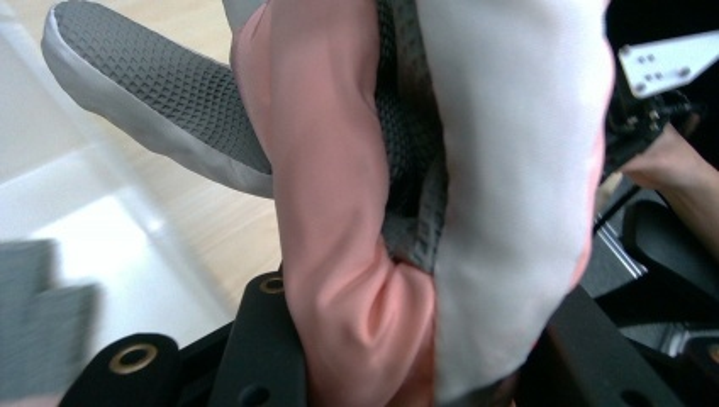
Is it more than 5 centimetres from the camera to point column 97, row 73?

yes

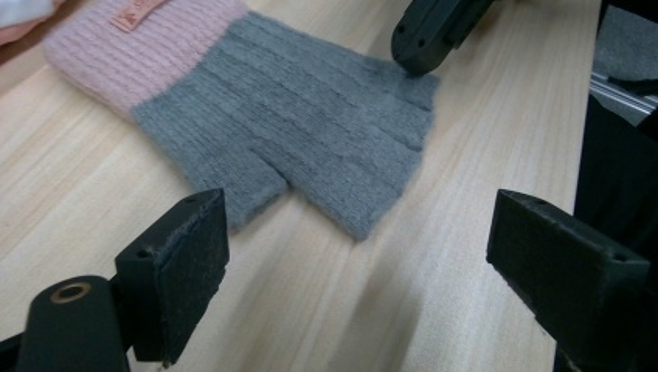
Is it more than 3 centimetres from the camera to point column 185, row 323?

yes

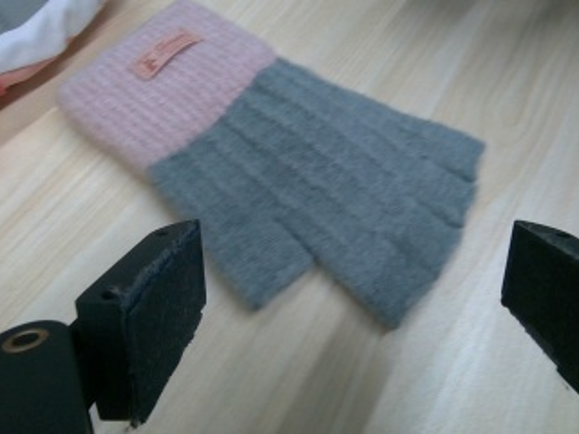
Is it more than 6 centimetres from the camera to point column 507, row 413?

yes

